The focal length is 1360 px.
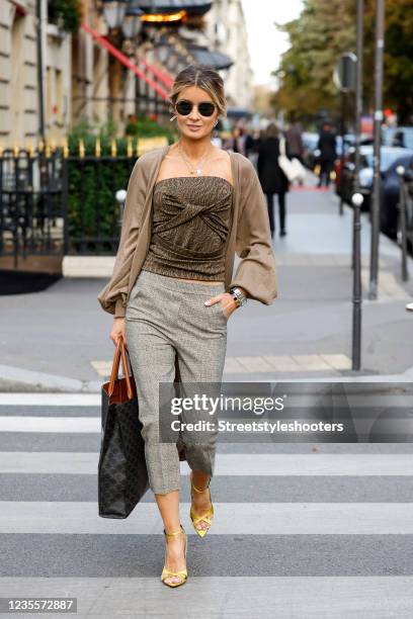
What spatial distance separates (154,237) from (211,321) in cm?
38

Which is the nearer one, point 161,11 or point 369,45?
point 161,11

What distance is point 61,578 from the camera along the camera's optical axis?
16.8ft

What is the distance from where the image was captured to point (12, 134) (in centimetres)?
2450

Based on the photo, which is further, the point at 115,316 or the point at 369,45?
the point at 369,45

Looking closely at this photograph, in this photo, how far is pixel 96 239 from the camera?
1542 centimetres

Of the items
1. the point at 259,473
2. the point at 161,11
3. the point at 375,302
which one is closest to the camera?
the point at 259,473

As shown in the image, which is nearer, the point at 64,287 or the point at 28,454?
the point at 28,454

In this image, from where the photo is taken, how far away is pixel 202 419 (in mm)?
5098

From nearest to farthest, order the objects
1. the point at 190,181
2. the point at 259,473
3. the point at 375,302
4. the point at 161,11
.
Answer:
the point at 190,181, the point at 259,473, the point at 375,302, the point at 161,11

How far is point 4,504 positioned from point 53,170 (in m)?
9.78

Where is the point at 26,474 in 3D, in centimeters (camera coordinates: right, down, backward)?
(-90, 83, -682)

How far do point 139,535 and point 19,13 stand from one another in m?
19.7

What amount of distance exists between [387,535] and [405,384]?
3511 mm

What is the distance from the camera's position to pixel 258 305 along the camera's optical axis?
43.4ft

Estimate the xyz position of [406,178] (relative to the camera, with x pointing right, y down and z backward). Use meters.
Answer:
(3.11, -2.04, -21.12)

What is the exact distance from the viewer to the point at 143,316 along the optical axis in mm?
5023

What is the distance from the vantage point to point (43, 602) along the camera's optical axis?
4.81 meters

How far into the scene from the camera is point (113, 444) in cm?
498

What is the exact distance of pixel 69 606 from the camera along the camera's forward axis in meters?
4.78

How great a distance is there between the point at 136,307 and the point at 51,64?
921 inches

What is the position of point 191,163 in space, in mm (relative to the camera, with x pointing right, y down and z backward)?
(-55, -549, -5094)

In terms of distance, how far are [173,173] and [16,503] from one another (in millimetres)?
1987
